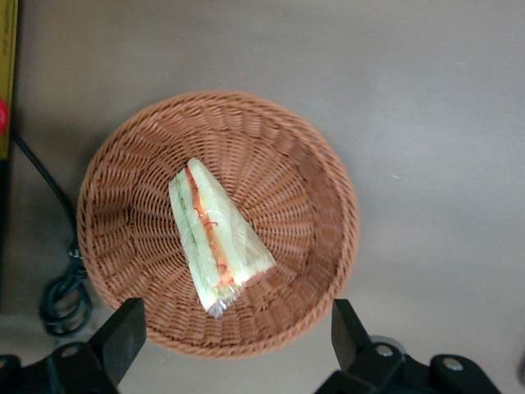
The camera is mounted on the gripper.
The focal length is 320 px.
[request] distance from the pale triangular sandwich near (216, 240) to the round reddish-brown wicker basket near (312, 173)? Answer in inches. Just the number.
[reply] 5.1
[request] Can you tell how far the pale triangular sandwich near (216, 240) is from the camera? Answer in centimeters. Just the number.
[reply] 28.3
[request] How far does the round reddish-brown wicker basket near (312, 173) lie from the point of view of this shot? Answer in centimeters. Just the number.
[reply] 34.5
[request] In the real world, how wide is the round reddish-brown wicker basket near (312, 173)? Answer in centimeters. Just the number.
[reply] 28.9
